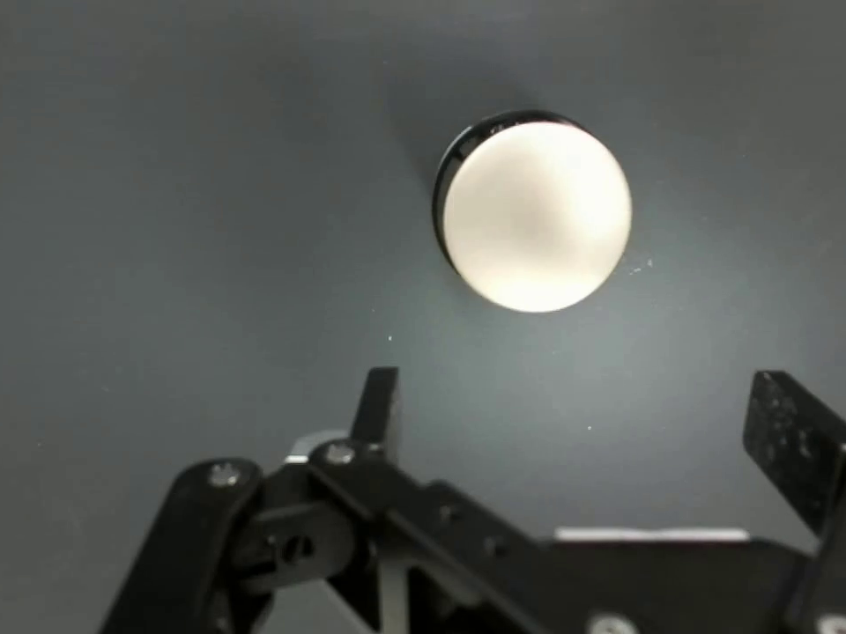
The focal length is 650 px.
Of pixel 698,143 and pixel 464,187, pixel 464,187 is higher.
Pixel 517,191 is 11.9 centimeters above the tabletop.
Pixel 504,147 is 11.7 centimeters above the tabletop.
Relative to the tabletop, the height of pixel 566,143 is 11.9 centimeters.
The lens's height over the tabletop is 30.3 centimeters.
